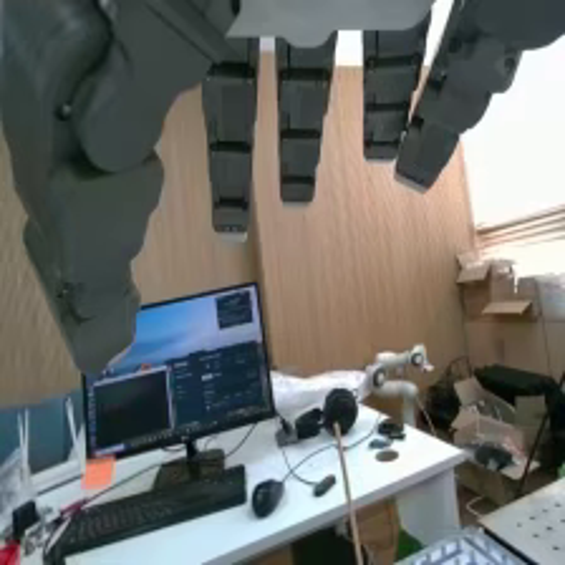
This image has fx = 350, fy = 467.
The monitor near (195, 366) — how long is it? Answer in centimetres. About 53.4 centimetres.
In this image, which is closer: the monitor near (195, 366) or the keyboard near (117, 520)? The keyboard.
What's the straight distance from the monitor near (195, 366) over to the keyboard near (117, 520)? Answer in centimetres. About 35.4 centimetres.
